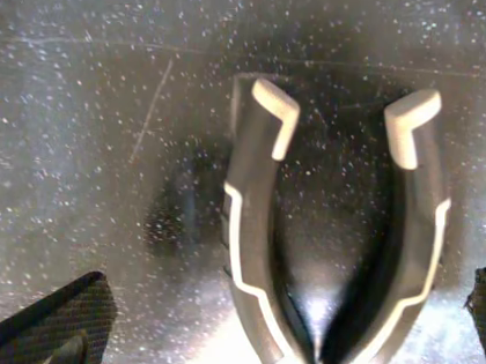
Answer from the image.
* **Cam-frame end effector up/down to face the pliers at pixel x=365, y=341:** down
* **the pliers at pixel x=365, y=341 left-right offset from the jaws:** 22 millimeters right
